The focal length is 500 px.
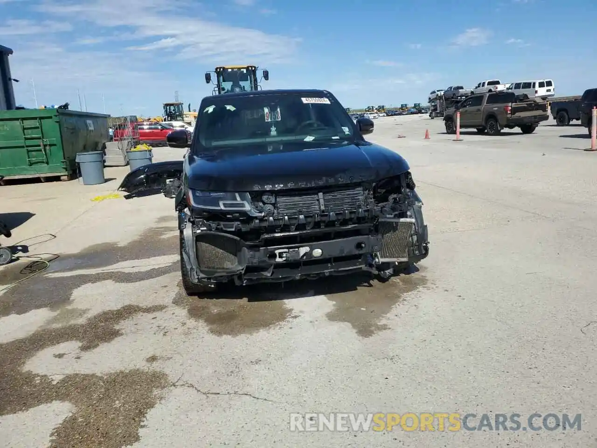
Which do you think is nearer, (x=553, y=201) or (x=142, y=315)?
(x=142, y=315)

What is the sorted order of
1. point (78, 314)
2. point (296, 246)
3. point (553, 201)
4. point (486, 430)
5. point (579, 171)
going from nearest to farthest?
point (486, 430)
point (296, 246)
point (78, 314)
point (553, 201)
point (579, 171)

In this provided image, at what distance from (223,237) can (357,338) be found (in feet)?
4.07

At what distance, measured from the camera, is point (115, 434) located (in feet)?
8.63

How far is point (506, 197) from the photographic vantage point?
329 inches

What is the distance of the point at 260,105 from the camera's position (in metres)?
5.30

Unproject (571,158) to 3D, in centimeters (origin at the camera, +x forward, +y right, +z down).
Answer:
(1234, 675, -162)

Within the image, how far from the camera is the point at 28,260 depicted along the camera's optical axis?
6.39 meters

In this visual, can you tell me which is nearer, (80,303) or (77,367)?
(77,367)

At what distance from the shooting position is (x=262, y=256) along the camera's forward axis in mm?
3727

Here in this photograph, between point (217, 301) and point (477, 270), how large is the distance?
2.54 m

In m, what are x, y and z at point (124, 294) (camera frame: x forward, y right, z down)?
(4.86, -1.70, 0.69)

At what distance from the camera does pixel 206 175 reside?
3889 mm

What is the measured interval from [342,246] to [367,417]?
1414 millimetres

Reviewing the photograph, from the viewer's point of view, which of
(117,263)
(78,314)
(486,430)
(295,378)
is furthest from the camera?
(117,263)

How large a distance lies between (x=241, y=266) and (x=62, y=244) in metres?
4.48

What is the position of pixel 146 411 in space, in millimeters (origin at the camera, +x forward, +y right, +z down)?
(2840, -867, 1066)

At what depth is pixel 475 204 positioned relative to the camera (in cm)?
798

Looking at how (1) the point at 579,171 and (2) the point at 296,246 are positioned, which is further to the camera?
(1) the point at 579,171

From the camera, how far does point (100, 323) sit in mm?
4176

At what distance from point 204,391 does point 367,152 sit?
7.87ft

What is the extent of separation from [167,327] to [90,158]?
11062 mm

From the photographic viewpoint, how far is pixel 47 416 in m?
2.83
